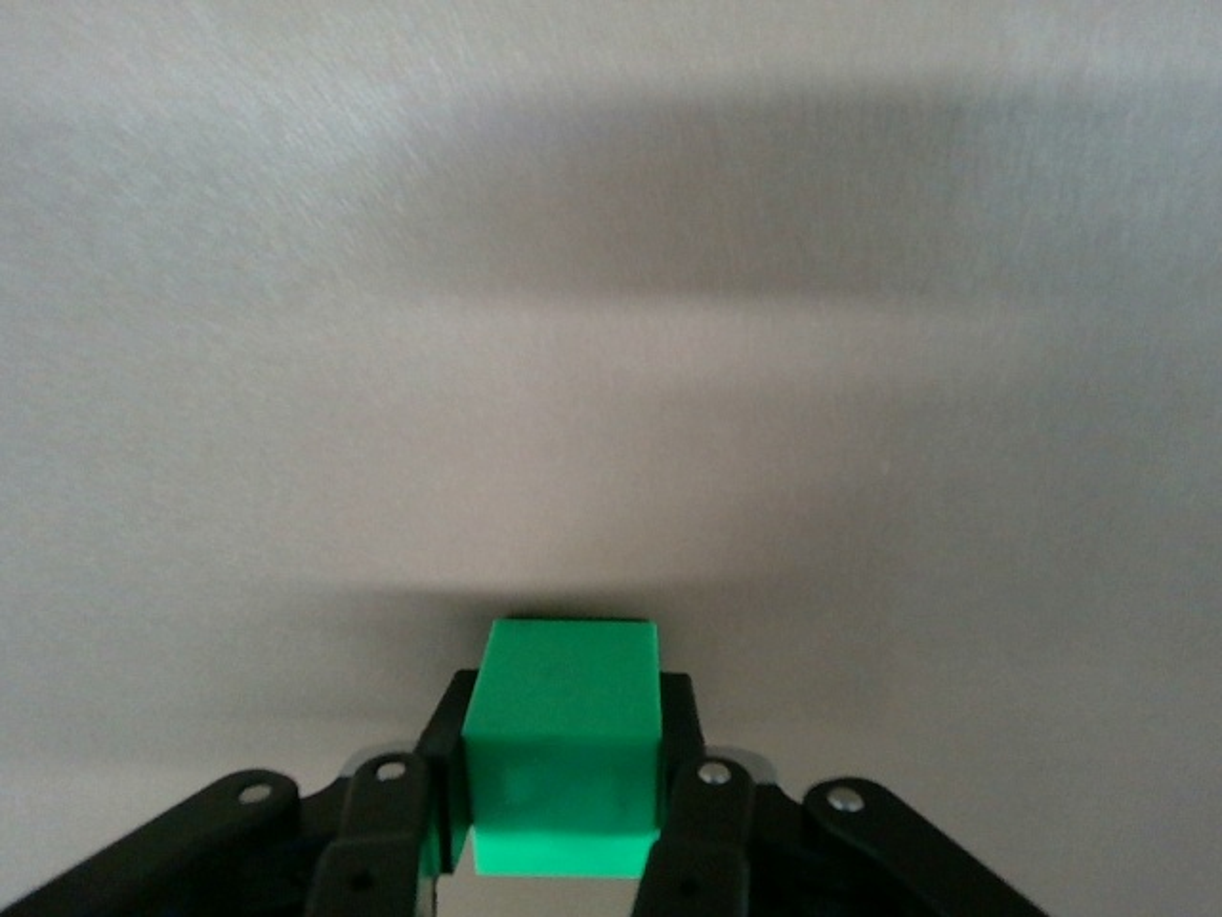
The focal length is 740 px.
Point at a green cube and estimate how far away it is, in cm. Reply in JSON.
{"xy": [562, 747], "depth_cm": 12.6}
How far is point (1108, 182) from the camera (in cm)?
12.5
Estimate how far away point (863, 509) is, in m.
0.145
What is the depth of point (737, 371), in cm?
13.7
